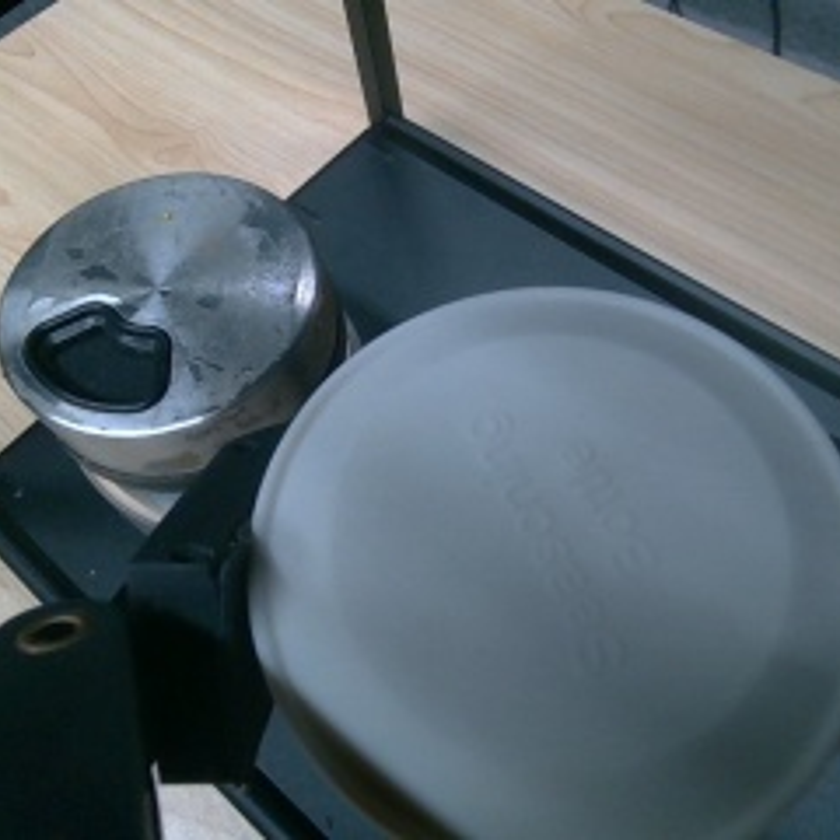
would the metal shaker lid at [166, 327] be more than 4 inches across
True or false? False
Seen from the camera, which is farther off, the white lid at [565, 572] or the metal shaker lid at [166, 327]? The metal shaker lid
